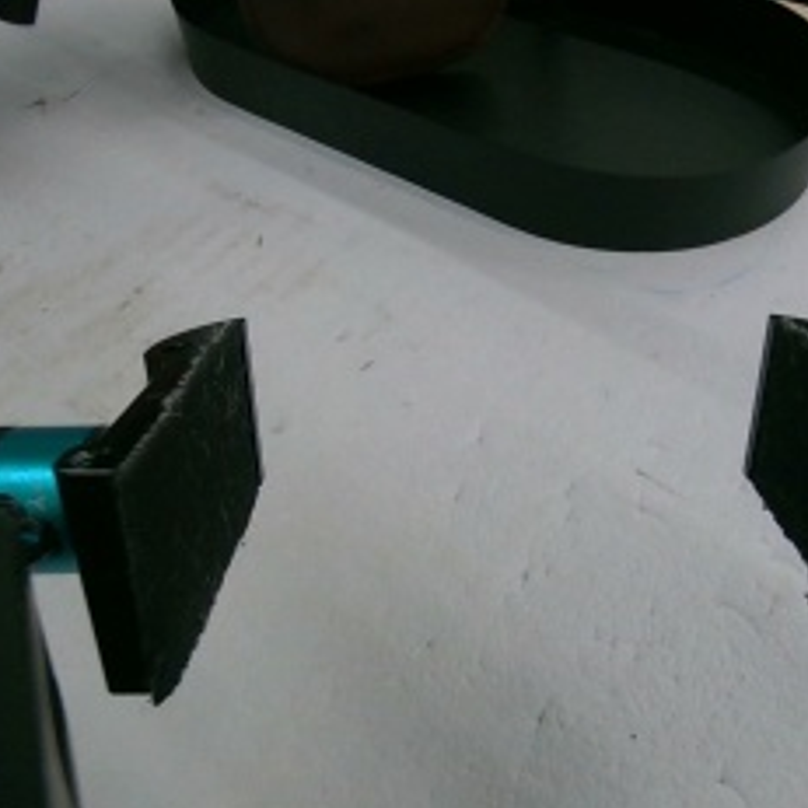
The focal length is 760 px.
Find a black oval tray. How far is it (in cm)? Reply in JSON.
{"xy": [620, 131], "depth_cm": 29.9}
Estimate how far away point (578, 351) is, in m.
0.228
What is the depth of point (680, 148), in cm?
29.0
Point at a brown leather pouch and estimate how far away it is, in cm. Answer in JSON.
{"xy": [369, 36], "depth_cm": 30.4}
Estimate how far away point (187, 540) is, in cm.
8.7
